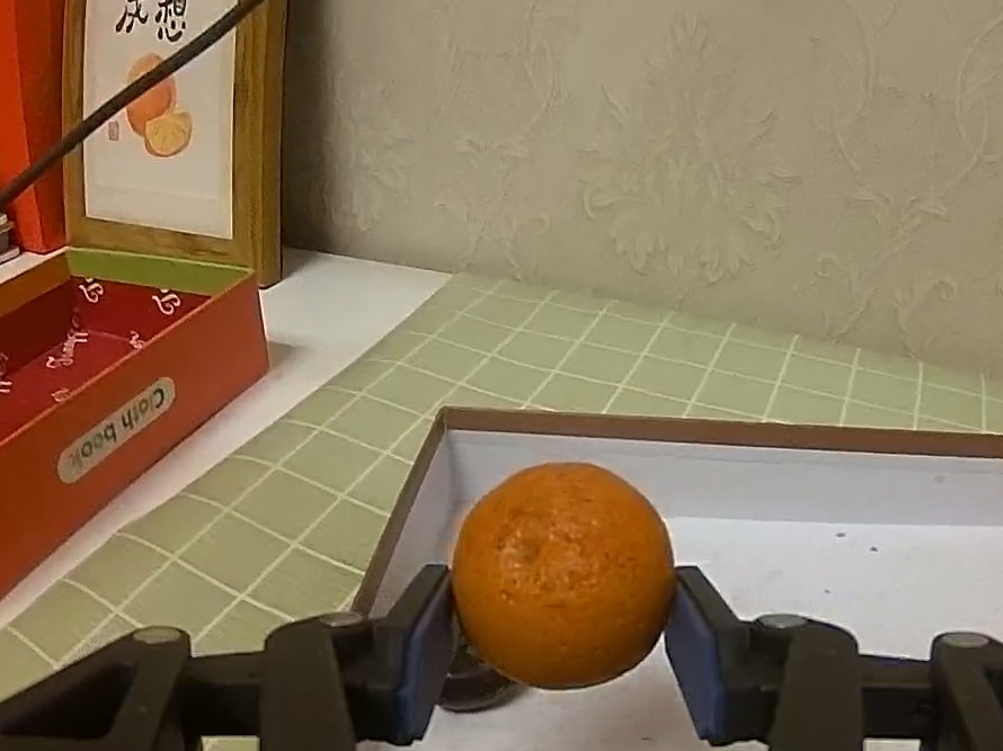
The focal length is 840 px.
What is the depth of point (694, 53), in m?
0.47
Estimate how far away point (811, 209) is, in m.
0.49
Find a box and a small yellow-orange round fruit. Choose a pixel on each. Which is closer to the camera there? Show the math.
Box: pixel (901, 538), depth ≈ 33.1 cm
Small yellow-orange round fruit: pixel (562, 559), depth ≈ 13.6 cm
Depths: 13.6 < 33.1
Closer to the camera: small yellow-orange round fruit
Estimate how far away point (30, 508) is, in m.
0.29
